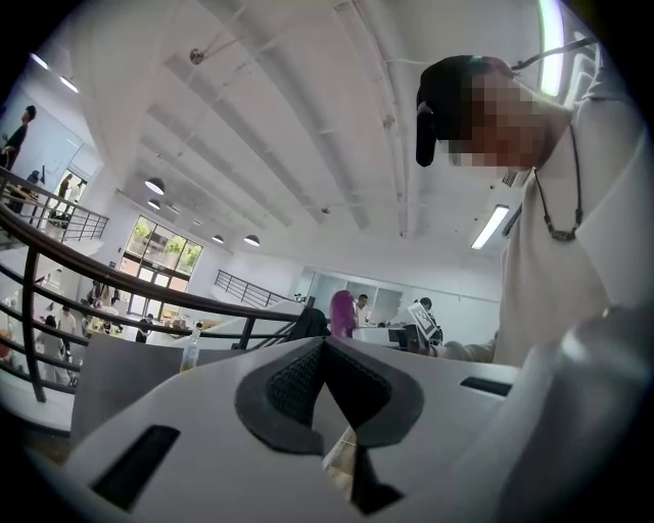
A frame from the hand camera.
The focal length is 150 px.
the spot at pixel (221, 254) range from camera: 6.736 m
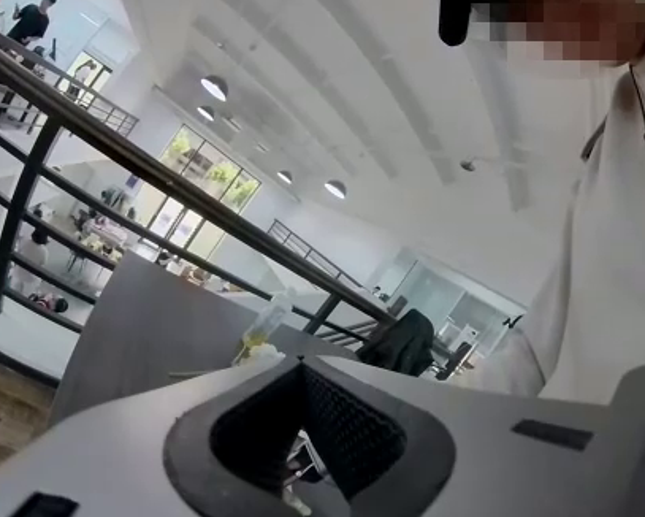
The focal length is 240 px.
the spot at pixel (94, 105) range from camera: 2.963 m
